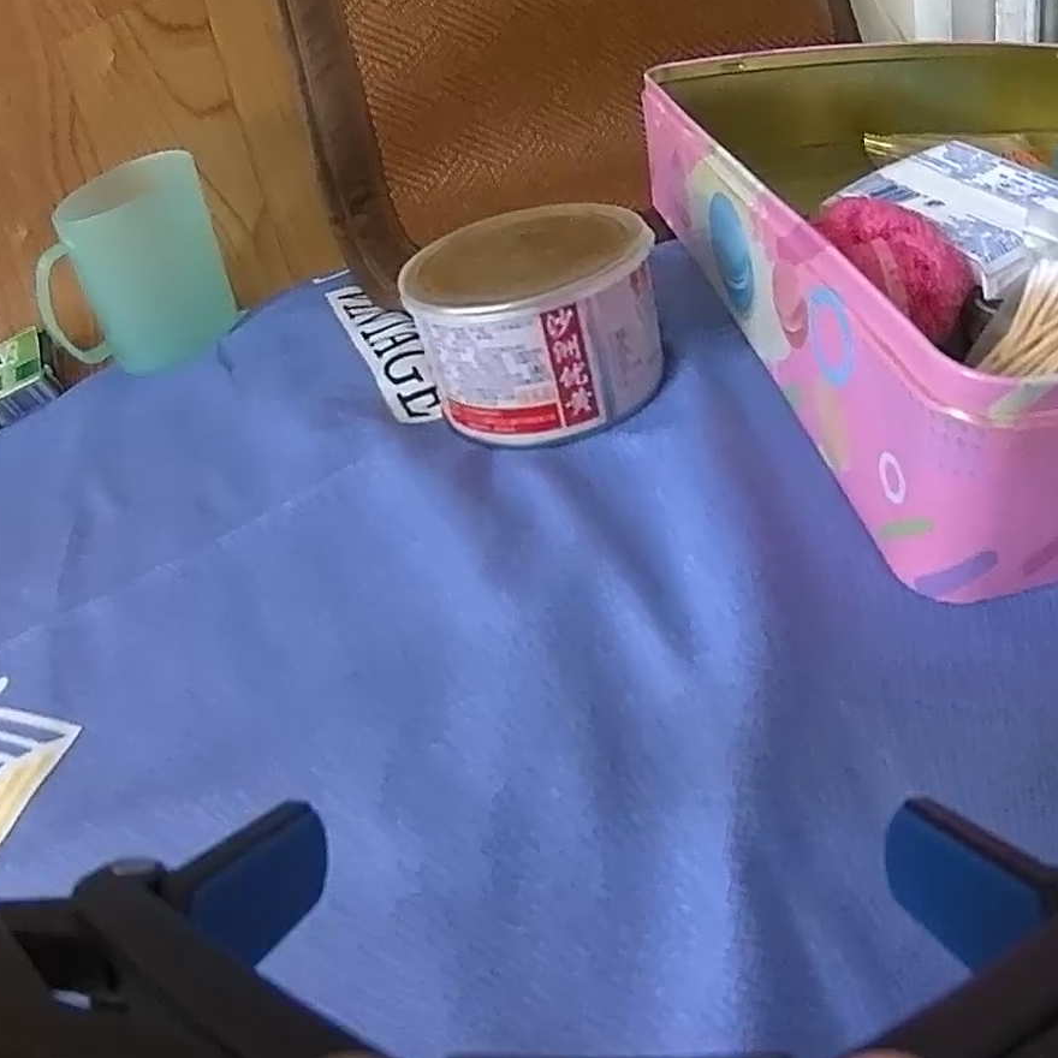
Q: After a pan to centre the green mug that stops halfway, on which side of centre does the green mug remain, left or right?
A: left
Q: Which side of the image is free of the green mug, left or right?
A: right
